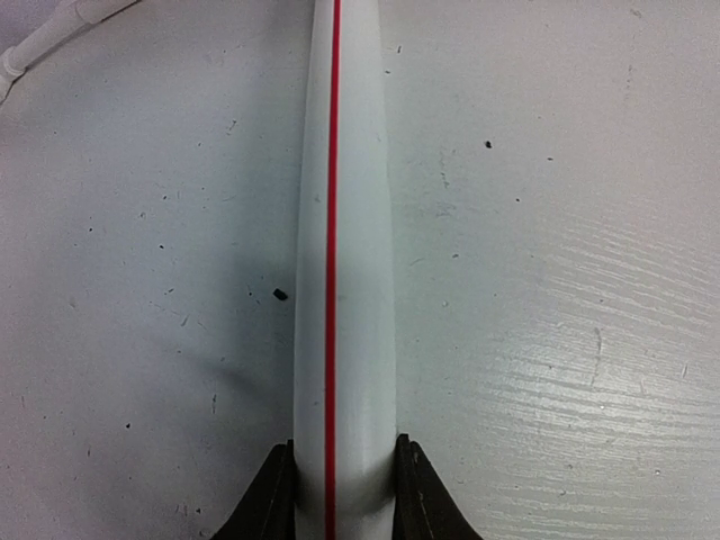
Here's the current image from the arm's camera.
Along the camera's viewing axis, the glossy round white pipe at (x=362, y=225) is 11 cm out.
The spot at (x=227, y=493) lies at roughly 10 cm from the camera.
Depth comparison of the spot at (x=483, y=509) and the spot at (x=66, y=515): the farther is the spot at (x=66, y=515).
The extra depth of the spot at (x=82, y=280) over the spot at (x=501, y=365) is 5 cm.
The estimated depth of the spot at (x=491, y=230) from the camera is 11 cm.
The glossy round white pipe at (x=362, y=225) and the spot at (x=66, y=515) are 18 cm apart.
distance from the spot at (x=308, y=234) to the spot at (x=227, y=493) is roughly 9 cm
